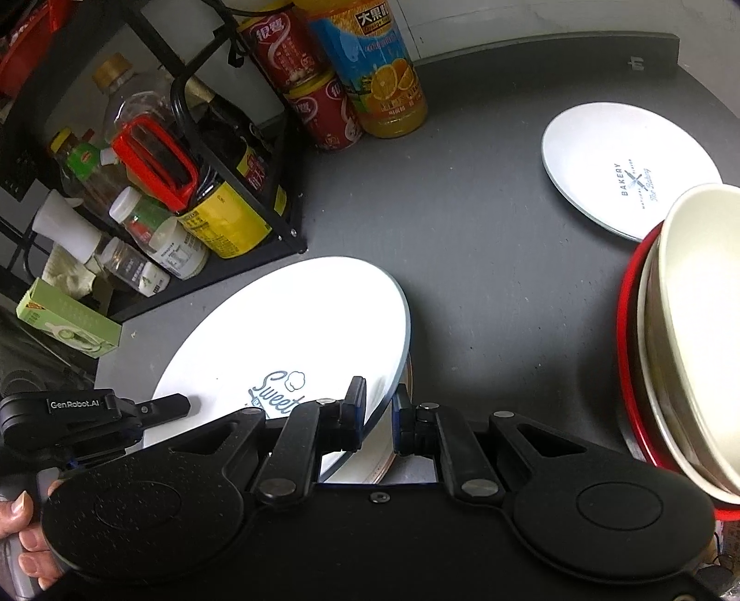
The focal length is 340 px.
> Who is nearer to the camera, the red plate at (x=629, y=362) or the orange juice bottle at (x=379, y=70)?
The red plate
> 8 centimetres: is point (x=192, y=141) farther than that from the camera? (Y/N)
Y
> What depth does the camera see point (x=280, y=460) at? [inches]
2.6 inches
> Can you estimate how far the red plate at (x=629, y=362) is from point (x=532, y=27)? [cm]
42.3 centimetres
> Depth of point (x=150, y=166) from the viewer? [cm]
22.3 centimetres
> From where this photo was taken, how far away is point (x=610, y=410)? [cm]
17.7 centimetres
